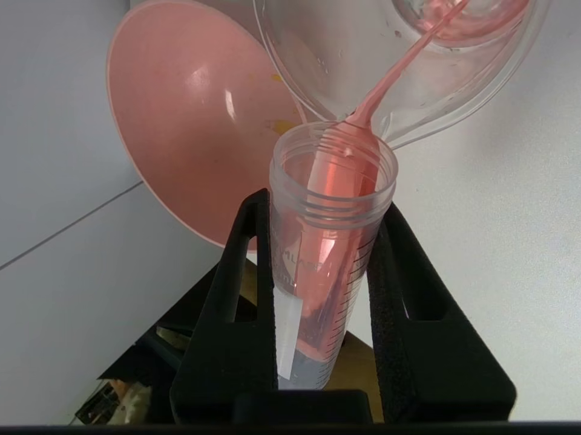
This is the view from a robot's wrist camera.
* **distance to the point at (569, 354) minus distance to the point at (286, 224):** 15.1 cm
* **3D dist the container @ (445, 90) to the point at (92, 350):** 59.3 cm
* **the container @ (445, 90) camera distance:** 20.9 cm
* **viewer distance to the point at (111, 53):** 21.9 cm
* **the point at (534, 289)/the point at (92, 350) farther from lens:** The point at (92, 350)
